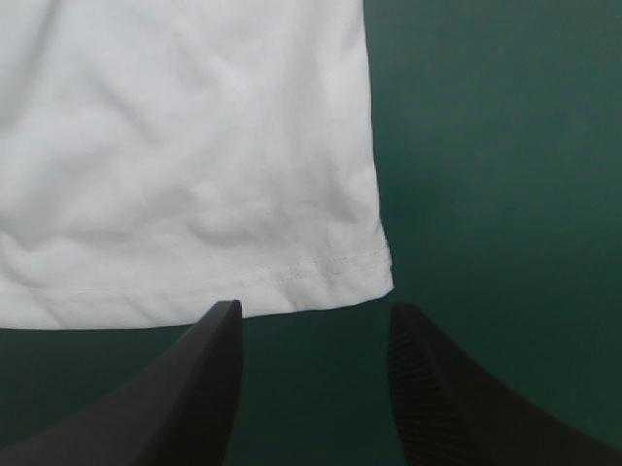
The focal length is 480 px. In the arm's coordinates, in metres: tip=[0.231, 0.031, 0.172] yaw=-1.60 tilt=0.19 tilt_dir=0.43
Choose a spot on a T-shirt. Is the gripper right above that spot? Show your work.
T-shirt: at (195, 165)
Going straight down, the gripper lands at: (331, 243)
Error right in the picture ≈ -0.059 m
Error up in the picture ≈ 0.033 m
Picture right, in the arm's axes = (cos(yaw), sin(yaw)) = (cos(-1.60), sin(-1.60)) = (-0.029, -1.000)
Picture up, in the arm's axes = (-sin(yaw), cos(yaw)) = (1.000, -0.029)
Move = error right · picture right + error up · picture up = -0.059 · (-0.029, -1.000) + 0.033 · (1.000, -0.029) = (0.035, 0.058) m
Goal = tip + move = (0.231, 0.031) + (0.035, 0.058) = (0.266, 0.089) m
Distance to move = √(0.035² + 0.058²) = 0.068 m
Lined up (within 0.02 m)? 0.068 ≥ 0.02, so no
